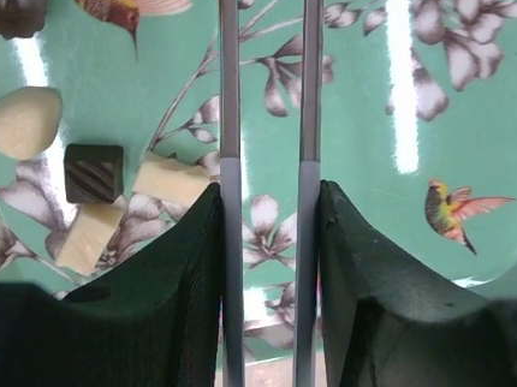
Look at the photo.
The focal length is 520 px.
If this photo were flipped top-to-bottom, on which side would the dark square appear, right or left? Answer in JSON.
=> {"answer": "left"}
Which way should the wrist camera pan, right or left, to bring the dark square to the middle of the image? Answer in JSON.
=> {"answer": "left"}
